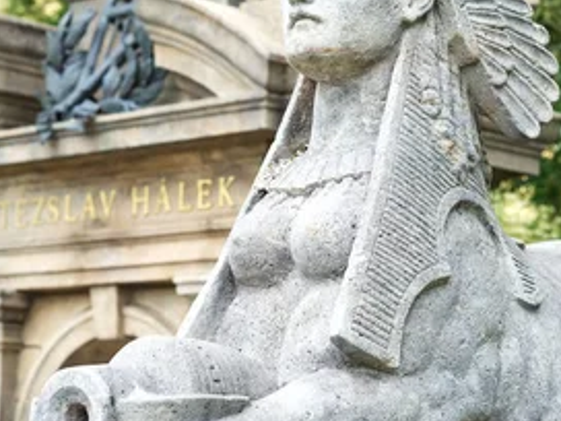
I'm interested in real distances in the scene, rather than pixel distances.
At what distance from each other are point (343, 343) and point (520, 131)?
942mm

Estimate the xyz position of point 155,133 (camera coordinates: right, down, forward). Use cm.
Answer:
(-63, -39, 964)

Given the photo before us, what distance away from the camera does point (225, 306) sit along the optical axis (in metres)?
4.79

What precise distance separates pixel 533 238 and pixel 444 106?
26.8 ft

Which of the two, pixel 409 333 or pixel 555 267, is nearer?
pixel 409 333

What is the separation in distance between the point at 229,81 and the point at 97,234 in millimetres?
1484

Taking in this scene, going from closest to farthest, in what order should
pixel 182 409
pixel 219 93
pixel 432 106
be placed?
1. pixel 182 409
2. pixel 432 106
3. pixel 219 93

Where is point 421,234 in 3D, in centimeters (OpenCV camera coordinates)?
(33, 5, 441)

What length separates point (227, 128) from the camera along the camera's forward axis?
9.27 metres

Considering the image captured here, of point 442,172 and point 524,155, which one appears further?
point 524,155

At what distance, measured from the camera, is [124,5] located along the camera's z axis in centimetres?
991

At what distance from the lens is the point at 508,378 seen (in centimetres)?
451

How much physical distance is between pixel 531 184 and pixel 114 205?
13.2 feet

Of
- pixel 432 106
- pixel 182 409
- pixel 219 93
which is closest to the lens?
pixel 182 409

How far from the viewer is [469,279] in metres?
4.50

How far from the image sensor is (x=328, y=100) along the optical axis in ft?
15.6

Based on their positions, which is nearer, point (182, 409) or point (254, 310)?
point (182, 409)

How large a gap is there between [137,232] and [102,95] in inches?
28.9

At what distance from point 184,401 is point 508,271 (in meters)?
1.10

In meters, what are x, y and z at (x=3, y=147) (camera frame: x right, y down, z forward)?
(-1.52, -0.34, 10.52)

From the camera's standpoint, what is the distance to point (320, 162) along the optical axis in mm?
4677

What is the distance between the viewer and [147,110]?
960cm

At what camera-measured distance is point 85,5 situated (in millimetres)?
11183
